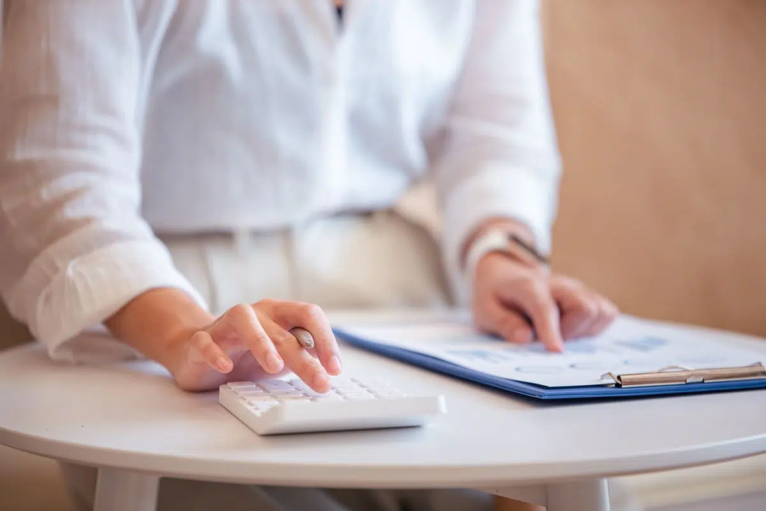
distance between the calculator keypad at (305,393) and the white calculator at (325,407) ... 6.5 centimetres
approx. length of the calculator keypad at (305,393) ... 11.4 centimetres
the white calculator at (325,407) actual length ... 14.2 centimetres
